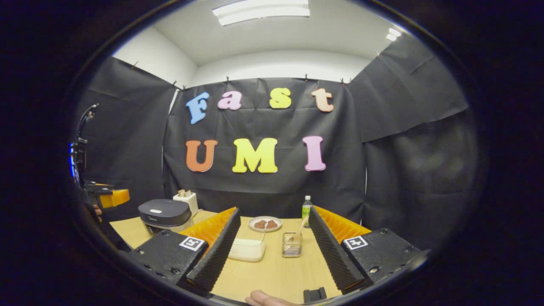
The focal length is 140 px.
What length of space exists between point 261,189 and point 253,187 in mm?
59

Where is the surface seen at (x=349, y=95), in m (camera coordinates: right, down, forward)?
(0.789, -0.690, 1.086)

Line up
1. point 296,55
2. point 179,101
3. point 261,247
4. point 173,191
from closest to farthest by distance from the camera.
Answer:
point 261,247
point 173,191
point 179,101
point 296,55

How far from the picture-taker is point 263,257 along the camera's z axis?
39.2 centimetres

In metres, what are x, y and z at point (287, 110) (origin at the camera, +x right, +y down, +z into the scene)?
(0.134, -0.455, 1.143)

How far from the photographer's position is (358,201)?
87.9 centimetres

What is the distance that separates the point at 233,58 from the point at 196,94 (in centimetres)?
153.7

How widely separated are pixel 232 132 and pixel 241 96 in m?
0.437

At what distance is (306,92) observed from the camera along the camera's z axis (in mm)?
1180

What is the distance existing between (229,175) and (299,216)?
2.171 ft

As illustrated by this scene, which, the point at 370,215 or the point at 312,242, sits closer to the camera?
the point at 312,242

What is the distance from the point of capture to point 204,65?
1916 mm

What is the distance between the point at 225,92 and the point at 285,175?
1110 mm

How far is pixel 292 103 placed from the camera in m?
1.161

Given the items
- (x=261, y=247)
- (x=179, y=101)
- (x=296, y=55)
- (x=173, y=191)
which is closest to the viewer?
(x=261, y=247)

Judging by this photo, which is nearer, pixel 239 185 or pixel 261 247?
pixel 261 247

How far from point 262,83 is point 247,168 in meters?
0.971

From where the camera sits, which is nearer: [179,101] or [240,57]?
[179,101]

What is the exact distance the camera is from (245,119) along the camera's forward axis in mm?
1144

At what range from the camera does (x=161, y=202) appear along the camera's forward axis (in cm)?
44.3

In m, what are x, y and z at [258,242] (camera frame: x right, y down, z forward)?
(-0.063, 0.446, 0.505)

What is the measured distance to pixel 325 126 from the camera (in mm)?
1049

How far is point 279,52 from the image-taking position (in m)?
1.802
